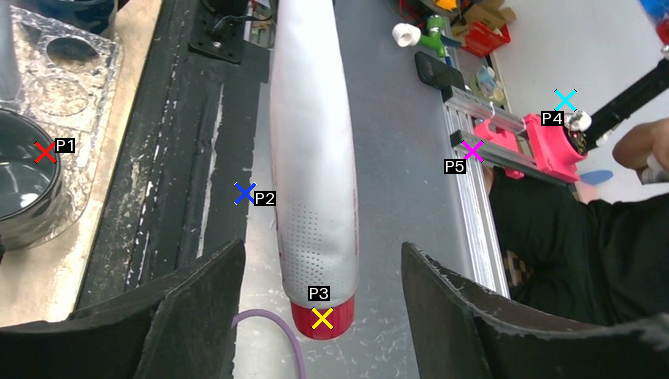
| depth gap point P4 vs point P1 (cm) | 202.0 |
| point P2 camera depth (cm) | 41.4 |
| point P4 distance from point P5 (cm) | 209.4 |
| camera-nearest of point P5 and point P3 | point P3 |
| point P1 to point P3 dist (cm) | 27.7 |
